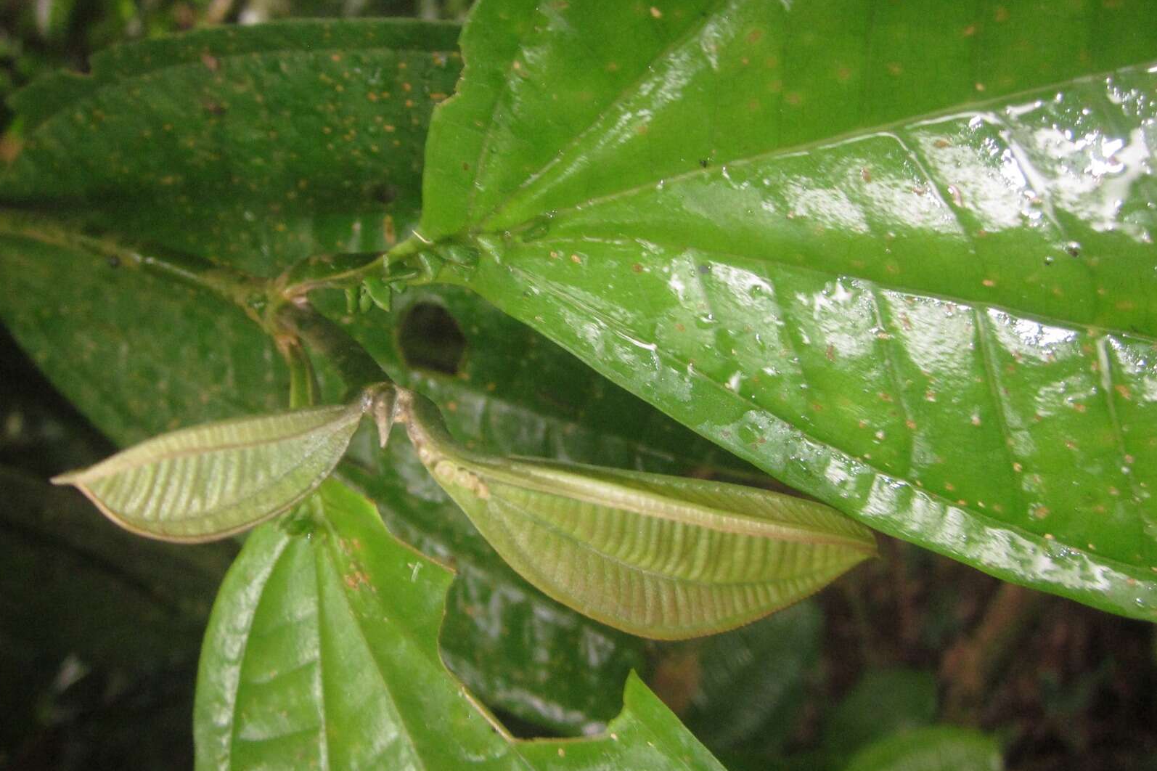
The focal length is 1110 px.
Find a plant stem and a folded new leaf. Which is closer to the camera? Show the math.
Plant stem: pixel (27, 231), depth ≈ 22.8 cm
Folded new leaf: pixel (641, 538), depth ≈ 14.3 cm
Compare the depths: 14.3 < 22.8
Closer: folded new leaf
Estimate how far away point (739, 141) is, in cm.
16.3
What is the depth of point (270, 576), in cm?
18.8
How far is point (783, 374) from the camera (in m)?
0.167
